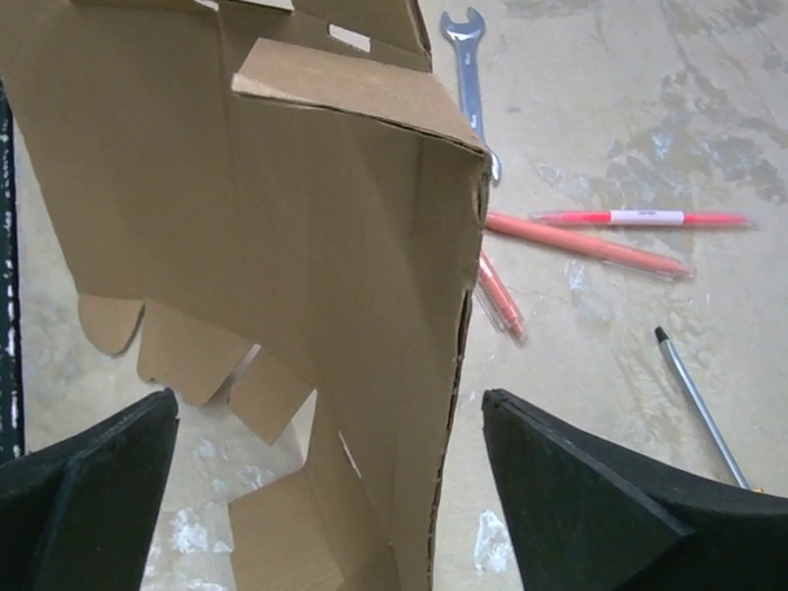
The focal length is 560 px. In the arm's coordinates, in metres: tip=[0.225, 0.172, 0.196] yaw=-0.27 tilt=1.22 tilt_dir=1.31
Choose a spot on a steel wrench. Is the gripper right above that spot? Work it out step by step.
Steel wrench: at (462, 34)
Where the gripper would land: (335, 454)
Gap right in the picture ≈ 0.101 m
Gap up in the picture ≈ 0.331 m
Picture right, in the arm's axes = (cos(yaw), sin(yaw)) = (cos(-0.27), sin(-0.27)) = (0.964, -0.267)
Picture up, in the arm's axes = (-sin(yaw), cos(yaw)) = (0.267, 0.964)
Move = gap right * picture right + gap up * picture up = 0.101 * (0.964, -0.267) + 0.331 * (0.267, 0.964) = (0.186, 0.292) m
New position = tip + move = (0.225, 0.172) + (0.186, 0.292) = (0.411, 0.464) m
Length of the move = sqrt(0.186^2 + 0.292^2) = 0.346 m
Lined up (within 0.02 m)? 0.346 >= 0.02, so no
